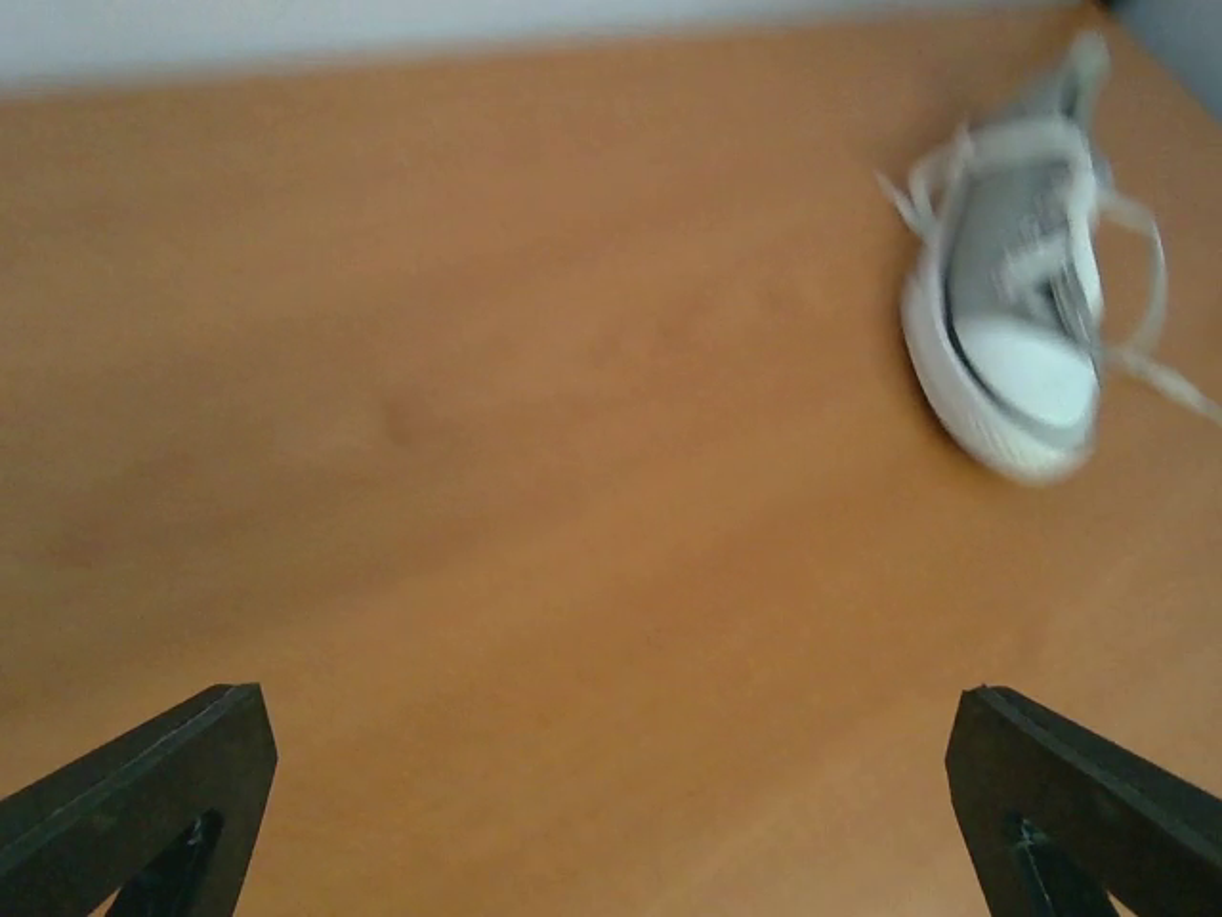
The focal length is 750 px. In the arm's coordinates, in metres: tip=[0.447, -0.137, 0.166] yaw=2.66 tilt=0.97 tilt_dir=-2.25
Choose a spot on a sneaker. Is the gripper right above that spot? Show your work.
Sneaker: at (1003, 300)
Where the gripper would land: (472, 812)
Gap right in the picture: about 0.218 m
Gap up in the picture: about 0.213 m
Picture right, in the arm's axes = (cos(yaw), sin(yaw)) = (cos(2.66), sin(2.66)) = (-0.886, 0.463)
Picture up, in the arm's axes = (-sin(yaw), cos(yaw)) = (-0.463, -0.886)
Move = gap right * picture right + gap up * picture up = 0.218 * (-0.886, 0.463) + 0.213 * (-0.463, -0.886) = (-0.292, -0.088) m
New position = tip + move = (0.447, -0.137) + (-0.292, -0.088) = (0.155, -0.225) m
Length of the move = sqrt((-0.292)^2 + (-0.088)^2) = 0.305 m
Lined up (within 0.02 m)? 0.305 >= 0.02, so no
